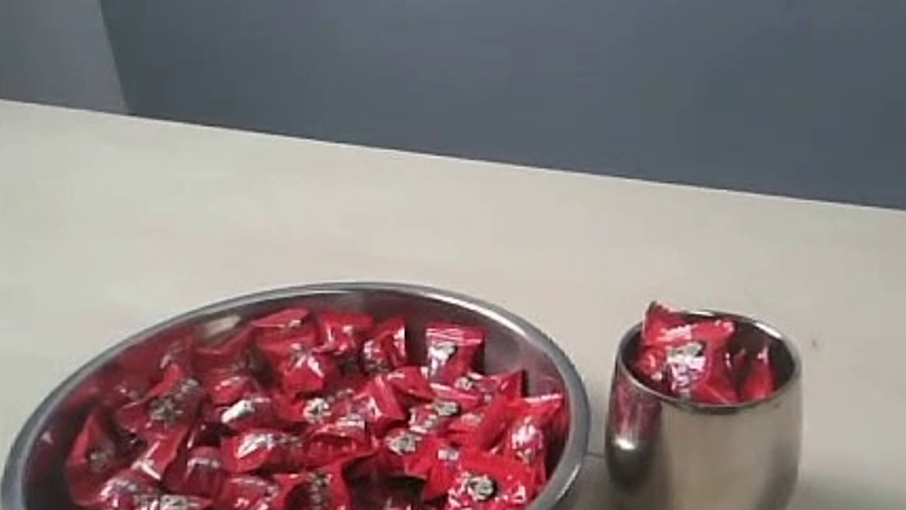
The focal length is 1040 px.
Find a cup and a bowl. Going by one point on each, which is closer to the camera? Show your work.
Cup: pixel (702, 468), depth ≈ 37.1 cm
Bowl: pixel (34, 456), depth ≈ 41.5 cm
Depths: 37.1 < 41.5
Closer: cup
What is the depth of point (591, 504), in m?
0.431
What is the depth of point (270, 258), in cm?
63.5
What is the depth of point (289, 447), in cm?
44.5
